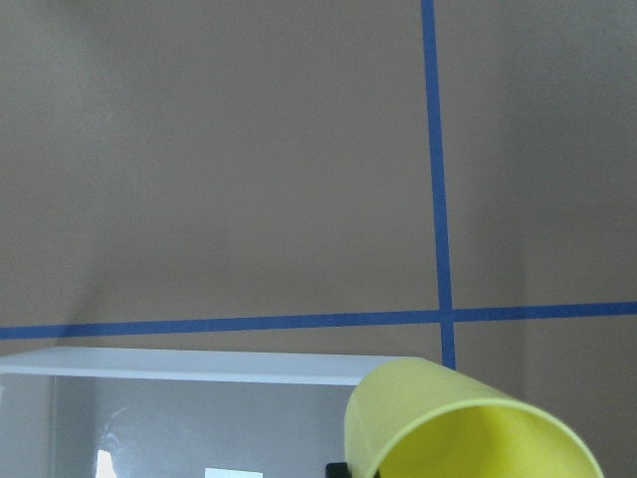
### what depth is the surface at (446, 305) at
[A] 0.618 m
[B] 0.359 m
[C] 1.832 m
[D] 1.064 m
[B]

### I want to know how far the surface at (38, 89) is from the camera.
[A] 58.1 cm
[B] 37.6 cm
[B]

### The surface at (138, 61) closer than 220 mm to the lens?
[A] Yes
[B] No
[B]

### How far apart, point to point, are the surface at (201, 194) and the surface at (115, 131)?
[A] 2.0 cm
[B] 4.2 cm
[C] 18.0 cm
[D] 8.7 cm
[D]

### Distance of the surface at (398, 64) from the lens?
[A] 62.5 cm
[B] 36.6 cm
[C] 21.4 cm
[B]

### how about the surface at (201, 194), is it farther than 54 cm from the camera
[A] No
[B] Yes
[A]

